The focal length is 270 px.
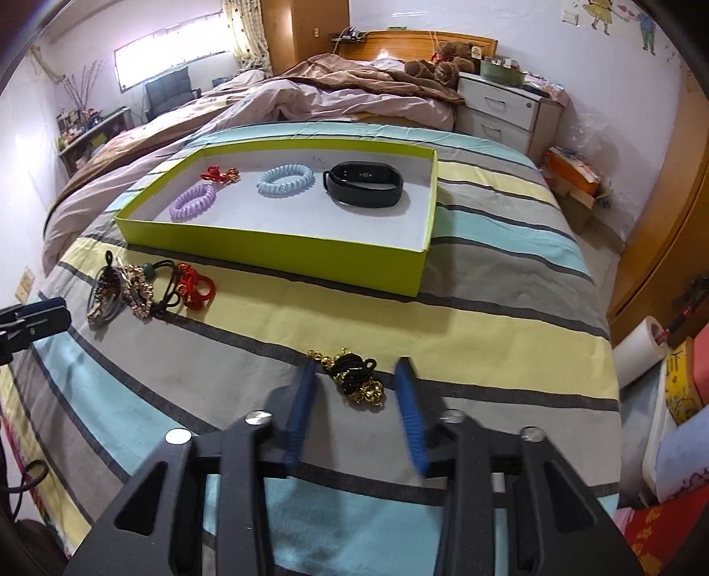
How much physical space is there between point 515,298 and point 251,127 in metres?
0.463

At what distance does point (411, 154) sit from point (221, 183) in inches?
7.80

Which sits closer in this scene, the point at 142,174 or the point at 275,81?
the point at 142,174

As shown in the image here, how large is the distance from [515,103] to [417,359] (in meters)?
1.181

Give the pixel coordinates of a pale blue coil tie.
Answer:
[284, 177]

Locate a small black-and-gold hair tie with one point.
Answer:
[355,377]

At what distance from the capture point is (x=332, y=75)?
879 mm

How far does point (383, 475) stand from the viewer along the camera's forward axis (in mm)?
95

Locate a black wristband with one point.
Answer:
(364,184)

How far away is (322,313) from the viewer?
14.7 cm

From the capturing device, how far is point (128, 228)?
0.583ft

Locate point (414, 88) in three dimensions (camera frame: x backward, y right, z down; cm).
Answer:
(-89.0, 26.7, -88.9)

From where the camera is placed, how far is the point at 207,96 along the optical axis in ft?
4.452

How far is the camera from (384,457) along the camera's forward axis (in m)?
0.100

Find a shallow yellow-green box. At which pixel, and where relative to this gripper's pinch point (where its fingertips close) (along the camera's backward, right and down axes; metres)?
(275, 248), offset (-0.019, -0.045, -0.064)

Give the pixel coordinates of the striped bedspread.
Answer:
[488, 310]

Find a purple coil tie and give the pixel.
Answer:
(193, 202)

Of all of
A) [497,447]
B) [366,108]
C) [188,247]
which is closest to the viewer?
[497,447]

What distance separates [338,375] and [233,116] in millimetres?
778

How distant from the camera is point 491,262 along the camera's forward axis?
0.542ft

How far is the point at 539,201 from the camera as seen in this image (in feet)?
0.722

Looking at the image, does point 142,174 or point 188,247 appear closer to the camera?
point 188,247

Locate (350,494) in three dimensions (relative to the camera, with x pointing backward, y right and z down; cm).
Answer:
(-9.0, -0.1, 8.0)
